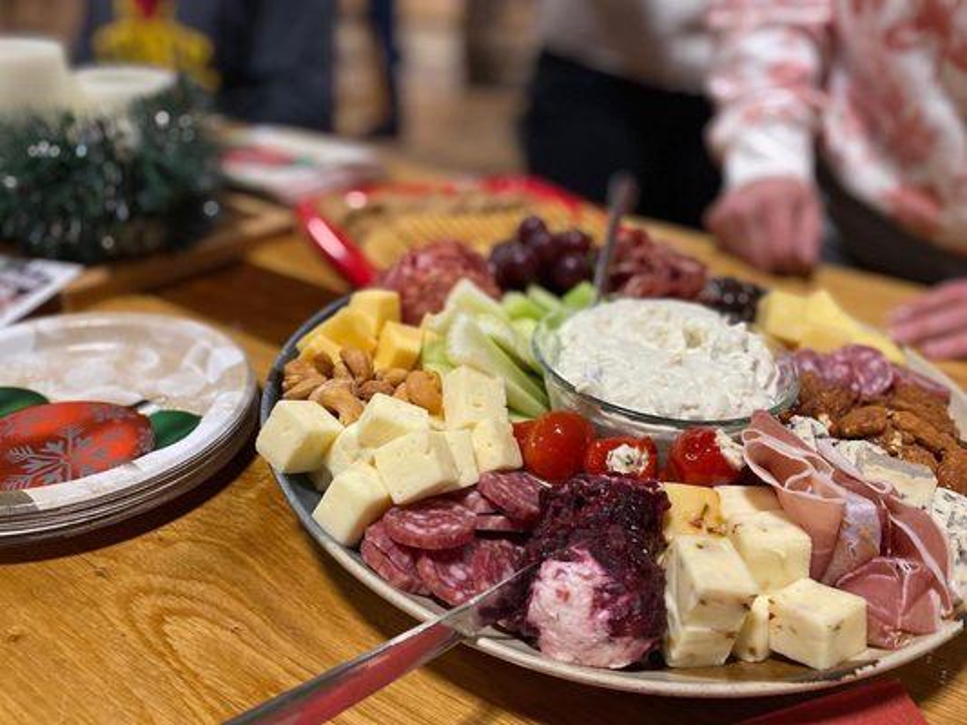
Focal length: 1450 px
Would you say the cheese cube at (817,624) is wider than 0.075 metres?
no
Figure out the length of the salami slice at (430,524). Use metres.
0.037
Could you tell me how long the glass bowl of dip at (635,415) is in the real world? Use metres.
0.115
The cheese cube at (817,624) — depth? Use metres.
0.566
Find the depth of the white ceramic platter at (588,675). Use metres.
0.564
